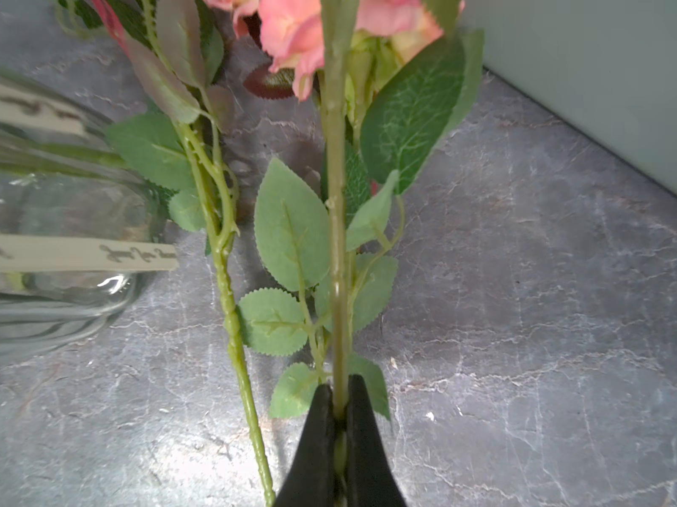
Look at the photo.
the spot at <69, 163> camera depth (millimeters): 91
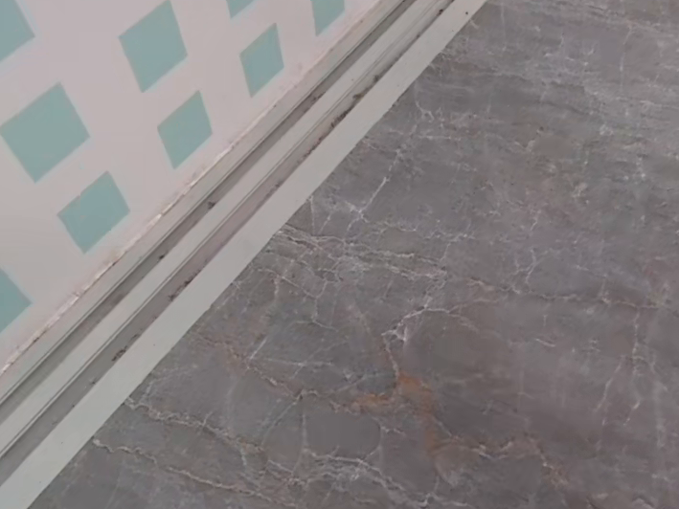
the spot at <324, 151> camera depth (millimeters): 314
